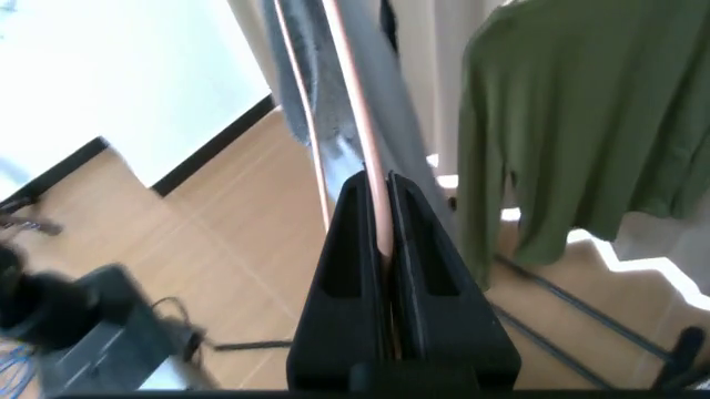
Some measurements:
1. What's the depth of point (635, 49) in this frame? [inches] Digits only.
16.2
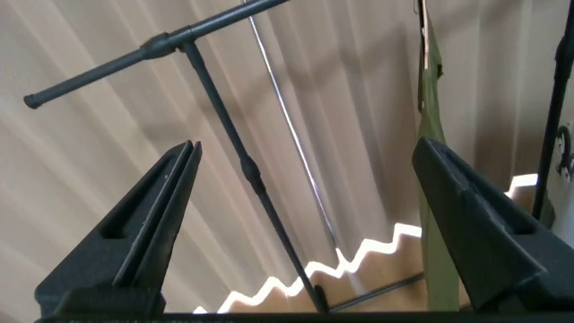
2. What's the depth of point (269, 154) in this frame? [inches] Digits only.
34.2
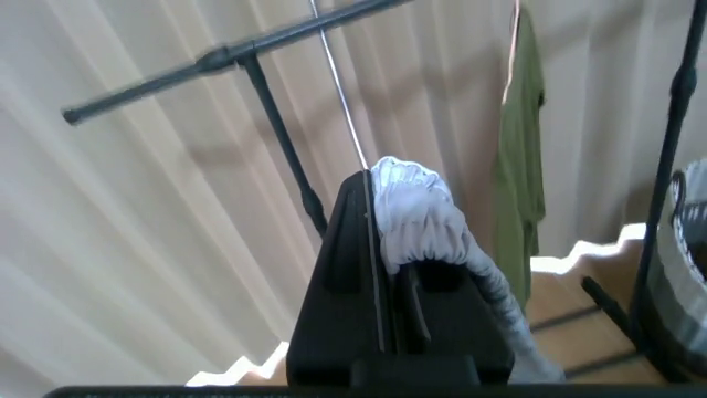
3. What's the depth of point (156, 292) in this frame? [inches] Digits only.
40.5
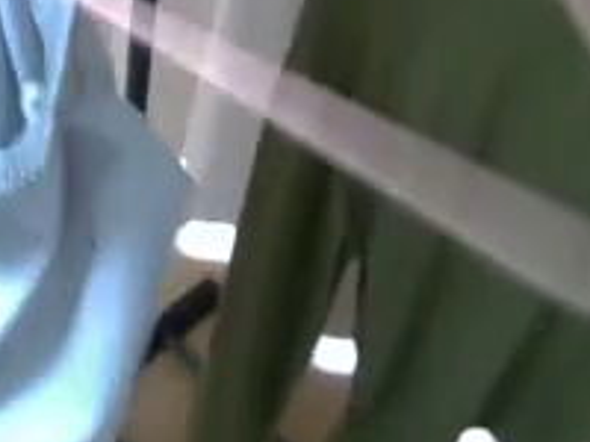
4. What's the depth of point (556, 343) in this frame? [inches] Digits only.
27.0
